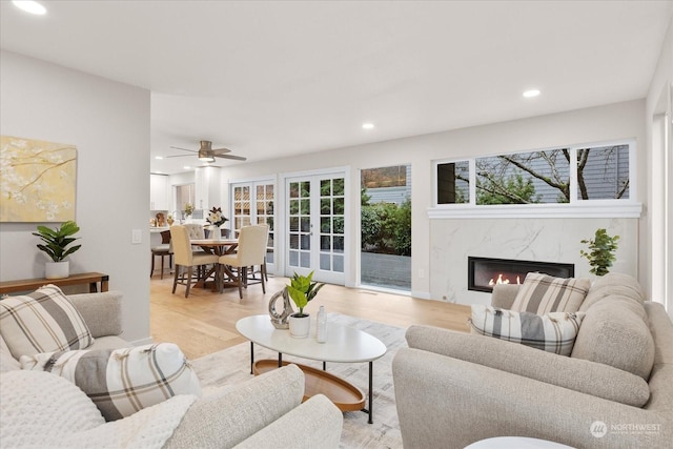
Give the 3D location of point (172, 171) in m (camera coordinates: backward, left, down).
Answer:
(-8.65, 4.01, -1.29)

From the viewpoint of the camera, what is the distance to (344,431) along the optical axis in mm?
1904

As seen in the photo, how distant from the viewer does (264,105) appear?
373 centimetres

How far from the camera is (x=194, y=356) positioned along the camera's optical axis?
9.49 feet

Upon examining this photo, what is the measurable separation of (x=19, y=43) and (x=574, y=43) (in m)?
3.80

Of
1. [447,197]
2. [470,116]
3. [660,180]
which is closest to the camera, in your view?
[660,180]

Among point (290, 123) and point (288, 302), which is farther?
point (290, 123)

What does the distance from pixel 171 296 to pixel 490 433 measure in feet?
16.3

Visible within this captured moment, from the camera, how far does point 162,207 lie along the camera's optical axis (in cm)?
923

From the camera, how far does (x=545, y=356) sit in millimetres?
1131

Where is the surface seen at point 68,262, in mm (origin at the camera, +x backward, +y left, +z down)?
(-2771, 2101, 297)

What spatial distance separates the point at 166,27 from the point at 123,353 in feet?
6.85

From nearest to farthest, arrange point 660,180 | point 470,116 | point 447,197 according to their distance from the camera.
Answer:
point 660,180 → point 470,116 → point 447,197

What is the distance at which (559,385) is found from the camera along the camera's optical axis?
106 centimetres

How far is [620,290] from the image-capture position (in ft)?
5.57

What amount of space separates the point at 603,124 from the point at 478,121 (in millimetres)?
1235

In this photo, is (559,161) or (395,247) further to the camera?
(395,247)

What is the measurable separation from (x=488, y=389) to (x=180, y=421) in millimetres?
851

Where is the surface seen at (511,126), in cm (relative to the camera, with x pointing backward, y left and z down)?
(-427, -212, -118)

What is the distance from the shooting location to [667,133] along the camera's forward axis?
2.46m

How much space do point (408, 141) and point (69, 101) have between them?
3.96 metres

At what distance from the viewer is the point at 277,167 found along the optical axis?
6.92 meters

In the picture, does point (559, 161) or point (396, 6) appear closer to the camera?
point (396, 6)
